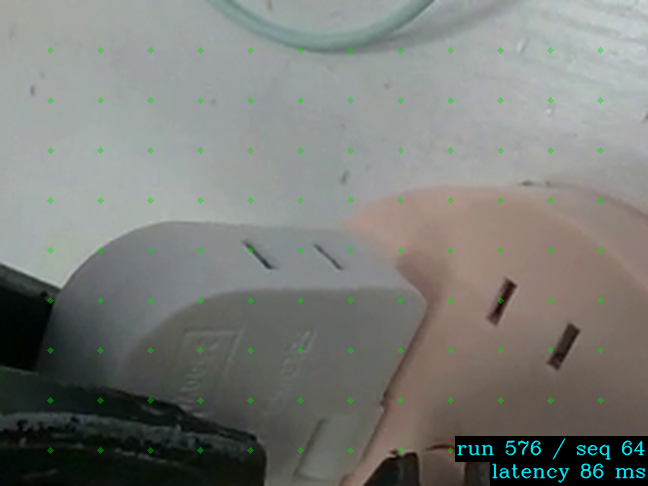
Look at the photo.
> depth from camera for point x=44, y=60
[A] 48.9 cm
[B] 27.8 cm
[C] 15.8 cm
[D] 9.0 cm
B
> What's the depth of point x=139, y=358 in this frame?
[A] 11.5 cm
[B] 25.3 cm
A
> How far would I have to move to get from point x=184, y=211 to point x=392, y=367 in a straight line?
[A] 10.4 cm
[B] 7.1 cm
A
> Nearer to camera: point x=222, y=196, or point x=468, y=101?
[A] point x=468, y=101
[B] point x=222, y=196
A
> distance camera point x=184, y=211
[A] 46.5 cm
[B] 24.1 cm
B
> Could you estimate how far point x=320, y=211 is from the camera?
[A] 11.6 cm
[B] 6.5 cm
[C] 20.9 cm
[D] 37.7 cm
C
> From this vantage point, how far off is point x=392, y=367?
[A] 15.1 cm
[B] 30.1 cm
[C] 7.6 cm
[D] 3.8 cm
A
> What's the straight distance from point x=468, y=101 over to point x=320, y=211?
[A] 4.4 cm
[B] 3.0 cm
A
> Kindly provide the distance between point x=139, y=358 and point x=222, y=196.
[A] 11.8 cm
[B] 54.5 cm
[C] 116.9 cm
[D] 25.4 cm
A
